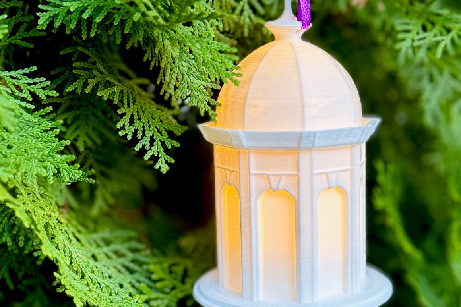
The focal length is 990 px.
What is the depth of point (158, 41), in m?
0.301
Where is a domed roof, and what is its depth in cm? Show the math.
Location: (289, 85)
Opposite edges: (221, 90), (353, 82)
Span in the image = sqrt((353 - 221)^2 + (90 - 82)^2) = 132 px
Physical span: about 4.1 cm
Depth = focal length * physical span / span in the image = 990 * 4.1 / 132 = 30.7 cm
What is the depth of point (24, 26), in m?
0.312
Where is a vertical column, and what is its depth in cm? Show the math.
Location: (307, 228)
Opposite edges: (307, 149), (307, 301)
Span in the image = 301 - 149 = 152 px
Physical span: about 4.7 cm
Depth = focal length * physical span / span in the image = 990 * 4.7 / 152 = 30.6 cm
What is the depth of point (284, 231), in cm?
31.4
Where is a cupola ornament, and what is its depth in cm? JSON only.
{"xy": [290, 178], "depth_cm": 30.7}
